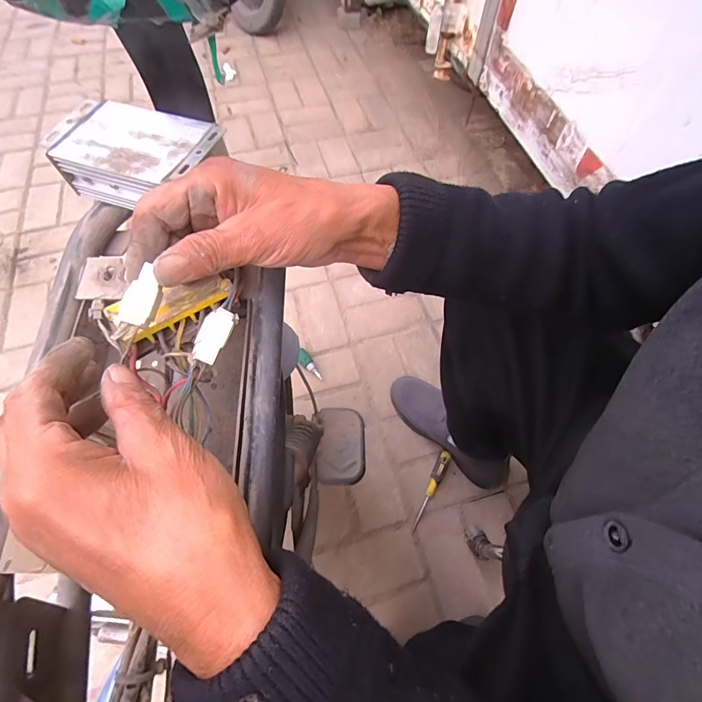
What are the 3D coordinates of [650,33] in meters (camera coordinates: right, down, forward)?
(0.513, -0.545, 0.649)

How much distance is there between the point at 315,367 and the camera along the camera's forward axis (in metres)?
0.86

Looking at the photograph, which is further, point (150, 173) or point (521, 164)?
point (521, 164)

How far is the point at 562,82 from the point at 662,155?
0.27 meters

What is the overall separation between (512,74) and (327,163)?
568mm

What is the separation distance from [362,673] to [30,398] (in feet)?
0.57

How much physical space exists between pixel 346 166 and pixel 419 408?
849 mm

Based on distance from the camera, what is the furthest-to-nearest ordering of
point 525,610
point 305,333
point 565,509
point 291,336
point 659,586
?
1. point 305,333
2. point 291,336
3. point 525,610
4. point 565,509
5. point 659,586

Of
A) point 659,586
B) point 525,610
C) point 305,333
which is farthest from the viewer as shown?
point 305,333

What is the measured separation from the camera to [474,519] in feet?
2.40

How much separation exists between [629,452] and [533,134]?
0.82m

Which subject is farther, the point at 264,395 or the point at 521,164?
the point at 521,164

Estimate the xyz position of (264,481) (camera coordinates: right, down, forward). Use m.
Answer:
(-0.052, 0.078, 0.226)

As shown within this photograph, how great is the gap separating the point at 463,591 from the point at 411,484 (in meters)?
0.20

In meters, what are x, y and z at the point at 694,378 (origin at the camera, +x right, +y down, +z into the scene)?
(0.176, 0.014, 0.193)

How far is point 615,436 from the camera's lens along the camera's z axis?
0.23 metres

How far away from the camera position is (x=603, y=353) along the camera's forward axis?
369 mm

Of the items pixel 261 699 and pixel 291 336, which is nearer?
pixel 261 699

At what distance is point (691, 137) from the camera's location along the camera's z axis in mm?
560

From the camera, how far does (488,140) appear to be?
1340 millimetres

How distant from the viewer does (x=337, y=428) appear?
54.0cm

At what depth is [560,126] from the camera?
0.75 meters

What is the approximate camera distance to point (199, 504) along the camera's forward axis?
14.3 cm
